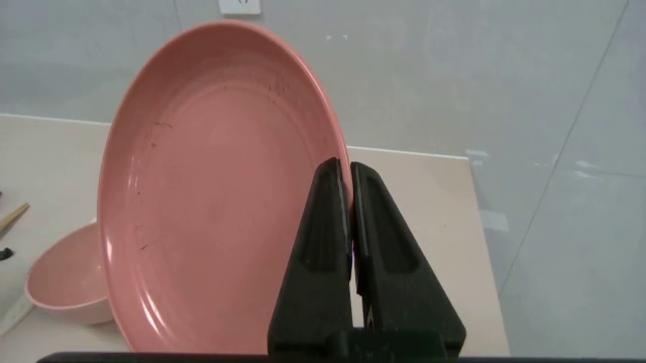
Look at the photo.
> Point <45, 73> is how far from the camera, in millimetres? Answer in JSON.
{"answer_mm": 853}
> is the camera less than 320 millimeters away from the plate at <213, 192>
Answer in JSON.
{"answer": true}
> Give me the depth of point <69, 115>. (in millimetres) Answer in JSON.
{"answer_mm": 918}
